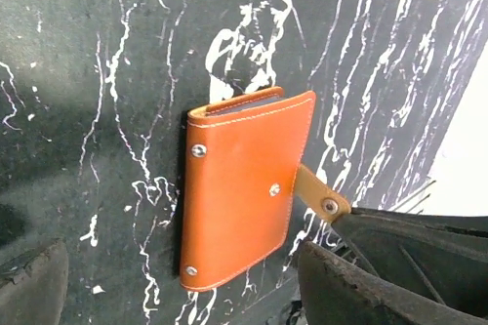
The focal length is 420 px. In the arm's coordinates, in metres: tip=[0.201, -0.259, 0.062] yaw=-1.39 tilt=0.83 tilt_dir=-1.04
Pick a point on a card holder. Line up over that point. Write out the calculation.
Card holder: at (248, 130)
Spot straight below the gripper: (103, 190)
Error right in the image ≈ 0.071 m
Error up in the image ≈ 0.009 m
Image right, in the arm's axes = (cos(yaw), sin(yaw)) = (cos(-1.39), sin(-1.39)) = (0.180, -0.984)
Image up, in the arm's axes = (-sin(yaw), cos(yaw)) = (0.984, 0.180)
Move = error right × image right + error up × image up = 0.071 × (0.180, -0.984) + 0.009 × (0.984, 0.180) = (0.022, -0.068) m
Goal = tip + move = (0.201, -0.259) + (0.022, -0.068) = (0.223, -0.327) m
Distance to move = √(0.022² + (-0.068)²) = 0.071 m
Already lined up (within 0.02 m)? 0.071 ≥ 0.02, so no
